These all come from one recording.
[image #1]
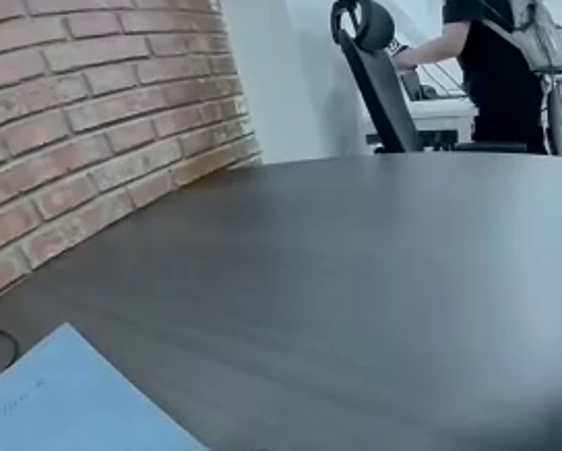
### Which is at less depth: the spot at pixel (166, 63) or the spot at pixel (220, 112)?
the spot at pixel (166, 63)

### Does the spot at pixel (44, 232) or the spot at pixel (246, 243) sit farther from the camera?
the spot at pixel (44, 232)

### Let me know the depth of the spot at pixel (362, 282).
around 22.5 cm

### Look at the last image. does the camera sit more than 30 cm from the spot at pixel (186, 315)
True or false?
false

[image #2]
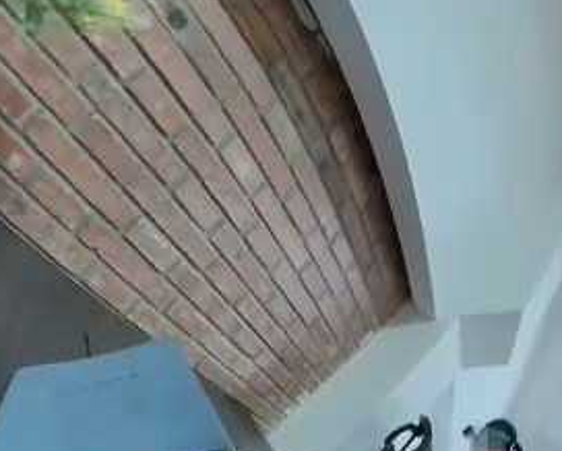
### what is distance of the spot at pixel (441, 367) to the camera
around 104.2 cm

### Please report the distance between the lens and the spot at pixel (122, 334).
around 47.8 cm

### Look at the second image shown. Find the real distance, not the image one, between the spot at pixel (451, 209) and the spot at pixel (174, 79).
around 73.8 cm

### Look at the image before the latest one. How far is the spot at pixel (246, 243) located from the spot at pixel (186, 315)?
around 12.2 cm

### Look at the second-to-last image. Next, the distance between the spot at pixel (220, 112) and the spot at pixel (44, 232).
around 54.5 cm

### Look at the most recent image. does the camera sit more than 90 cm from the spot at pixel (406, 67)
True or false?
false

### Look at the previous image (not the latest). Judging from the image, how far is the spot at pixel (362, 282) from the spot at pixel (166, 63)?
around 68.3 cm

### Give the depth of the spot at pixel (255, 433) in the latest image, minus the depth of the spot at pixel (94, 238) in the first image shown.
18.4 cm

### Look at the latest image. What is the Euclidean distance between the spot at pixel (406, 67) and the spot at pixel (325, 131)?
around 21.1 cm

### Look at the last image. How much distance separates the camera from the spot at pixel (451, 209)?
around 84.0 cm

